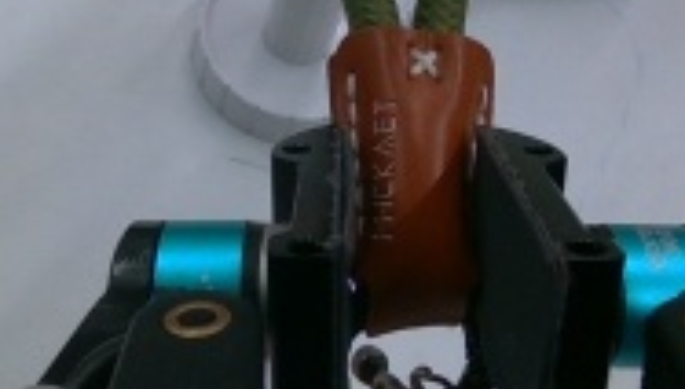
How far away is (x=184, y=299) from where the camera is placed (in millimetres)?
74

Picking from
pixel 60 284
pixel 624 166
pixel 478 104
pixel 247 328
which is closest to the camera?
pixel 247 328

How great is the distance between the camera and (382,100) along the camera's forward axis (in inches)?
3.42

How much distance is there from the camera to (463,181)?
92 mm

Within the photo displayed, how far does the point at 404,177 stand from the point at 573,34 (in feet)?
0.673

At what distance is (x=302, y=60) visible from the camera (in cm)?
22.5

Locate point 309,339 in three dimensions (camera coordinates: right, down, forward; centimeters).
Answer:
(-0.3, 1.4, 7.7)

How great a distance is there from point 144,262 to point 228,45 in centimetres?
15.0

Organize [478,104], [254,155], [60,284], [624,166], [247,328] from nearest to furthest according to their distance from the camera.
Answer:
[247,328]
[478,104]
[60,284]
[254,155]
[624,166]

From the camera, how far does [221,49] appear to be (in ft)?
0.732

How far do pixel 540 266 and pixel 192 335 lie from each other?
0.109 ft

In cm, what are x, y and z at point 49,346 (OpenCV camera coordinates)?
(-7.2, 3.7, 19.6)

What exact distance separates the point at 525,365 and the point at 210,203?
14.9cm

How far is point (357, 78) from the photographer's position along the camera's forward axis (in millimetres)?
88

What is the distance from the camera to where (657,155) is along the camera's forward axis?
0.262m

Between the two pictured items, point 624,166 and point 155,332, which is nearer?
point 155,332

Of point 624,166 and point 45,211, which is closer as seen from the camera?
point 45,211

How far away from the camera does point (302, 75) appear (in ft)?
0.739

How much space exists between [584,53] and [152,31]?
0.144 meters

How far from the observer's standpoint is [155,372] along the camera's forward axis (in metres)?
0.064

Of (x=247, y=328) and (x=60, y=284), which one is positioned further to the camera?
(x=60, y=284)

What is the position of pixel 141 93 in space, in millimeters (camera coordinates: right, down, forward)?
(-58, -29, 226)

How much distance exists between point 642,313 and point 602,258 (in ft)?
0.035
